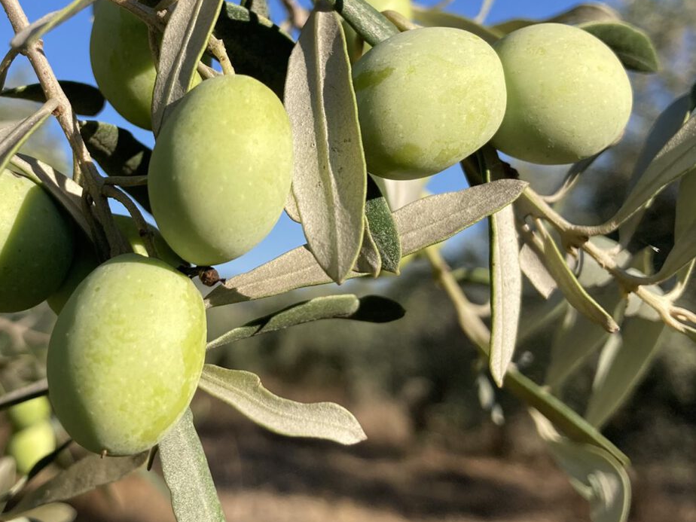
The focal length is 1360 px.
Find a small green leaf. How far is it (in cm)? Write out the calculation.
Pixel: (327, 144)
Endpoints: (315, 11), (339, 279)
Apparent size = √((339 − 315)² + (279 − 11)²) = 269 px
Physical size ≈ 3.3 cm
Distance from the camera = focal length × physical size / apparent size = 1360 × 3.3 / 269 = 16.7 cm
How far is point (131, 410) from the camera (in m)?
0.16
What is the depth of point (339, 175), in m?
0.16
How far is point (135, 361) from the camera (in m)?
0.15
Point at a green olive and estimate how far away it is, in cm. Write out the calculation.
Pixel: (127, 355)
Endpoints: (96, 450), (153, 258)
Apparent size = √((153 − 96)² + (450 − 258)²) = 200 px
Physical size ≈ 2.3 cm
Distance from the camera = focal length × physical size / apparent size = 1360 × 2.3 / 200 = 15.6 cm
